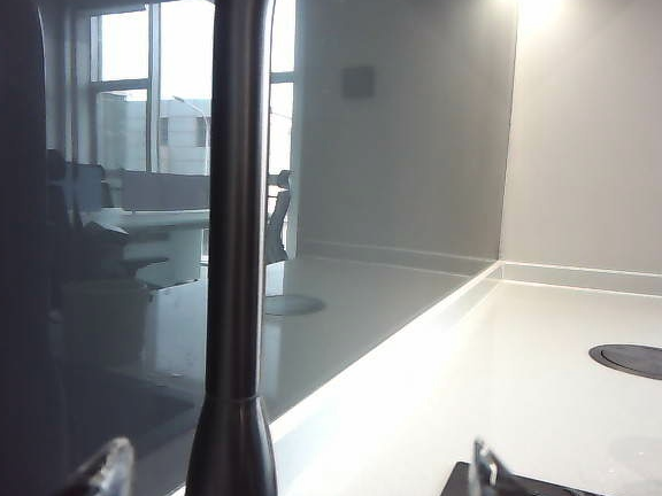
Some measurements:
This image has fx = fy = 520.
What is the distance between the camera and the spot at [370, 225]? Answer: 22.5 inches
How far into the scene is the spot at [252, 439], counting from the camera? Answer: 8.7 inches
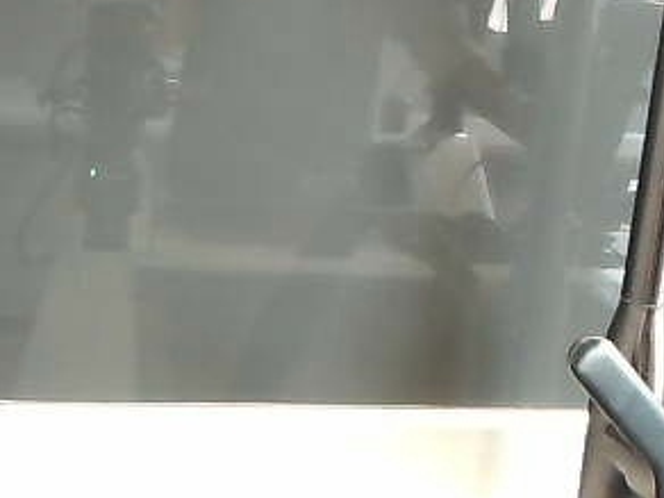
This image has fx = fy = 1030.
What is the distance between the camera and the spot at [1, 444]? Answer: 20.7 inches
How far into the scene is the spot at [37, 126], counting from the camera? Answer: 20.3 inches
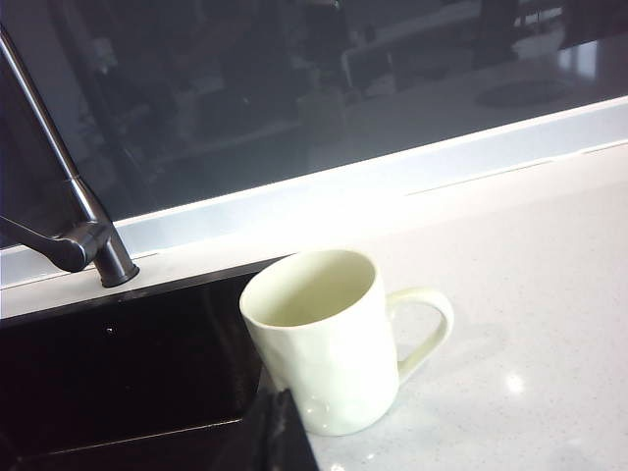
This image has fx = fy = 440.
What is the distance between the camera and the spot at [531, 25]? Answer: 21.1 inches
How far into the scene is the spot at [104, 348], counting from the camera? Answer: 19.0 inches
